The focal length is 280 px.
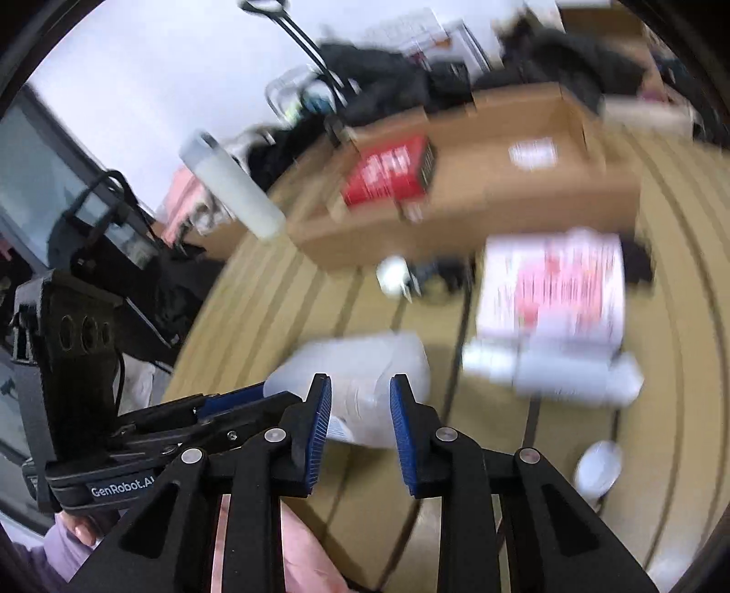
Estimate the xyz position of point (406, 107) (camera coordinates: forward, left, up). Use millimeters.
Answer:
(441, -91, 397)

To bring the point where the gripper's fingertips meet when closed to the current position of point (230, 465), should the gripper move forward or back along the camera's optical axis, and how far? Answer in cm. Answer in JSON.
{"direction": "back", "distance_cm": 7.0}

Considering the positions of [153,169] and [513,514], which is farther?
[153,169]

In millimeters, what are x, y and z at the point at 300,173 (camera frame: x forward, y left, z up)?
(630, 147, 339)

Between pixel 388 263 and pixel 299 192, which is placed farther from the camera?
pixel 299 192

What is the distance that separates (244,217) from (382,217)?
30.9 centimetres

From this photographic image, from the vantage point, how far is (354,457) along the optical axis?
18.4 centimetres

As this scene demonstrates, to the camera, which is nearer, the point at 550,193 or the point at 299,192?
the point at 550,193

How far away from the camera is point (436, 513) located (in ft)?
0.44

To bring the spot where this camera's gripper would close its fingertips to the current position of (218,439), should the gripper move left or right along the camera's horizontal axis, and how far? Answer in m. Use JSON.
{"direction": "left", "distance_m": 0.059}

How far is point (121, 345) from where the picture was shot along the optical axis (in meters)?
0.69

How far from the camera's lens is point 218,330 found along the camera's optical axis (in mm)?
392

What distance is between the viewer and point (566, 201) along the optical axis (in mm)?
140

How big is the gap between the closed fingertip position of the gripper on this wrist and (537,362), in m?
0.10

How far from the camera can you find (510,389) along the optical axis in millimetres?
155

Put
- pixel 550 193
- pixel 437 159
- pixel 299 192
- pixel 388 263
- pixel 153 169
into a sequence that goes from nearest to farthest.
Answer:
pixel 550 193 < pixel 388 263 < pixel 437 159 < pixel 299 192 < pixel 153 169

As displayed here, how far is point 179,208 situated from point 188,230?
170 mm

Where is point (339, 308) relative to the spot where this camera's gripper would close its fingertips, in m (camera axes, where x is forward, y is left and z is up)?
(0.148, 0.021, 0.038)

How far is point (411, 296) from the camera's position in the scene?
0.781ft

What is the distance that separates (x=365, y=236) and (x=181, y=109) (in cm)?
151.1

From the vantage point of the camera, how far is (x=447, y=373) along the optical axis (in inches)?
7.29

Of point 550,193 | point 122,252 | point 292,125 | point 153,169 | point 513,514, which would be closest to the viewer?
point 513,514

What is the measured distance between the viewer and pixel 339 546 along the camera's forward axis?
14.7cm

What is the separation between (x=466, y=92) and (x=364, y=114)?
216 millimetres

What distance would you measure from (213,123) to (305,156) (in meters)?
0.86

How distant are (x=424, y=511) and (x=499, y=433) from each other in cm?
6.7

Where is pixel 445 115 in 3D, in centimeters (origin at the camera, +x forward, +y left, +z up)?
(28.6, -11.0, 25.0)
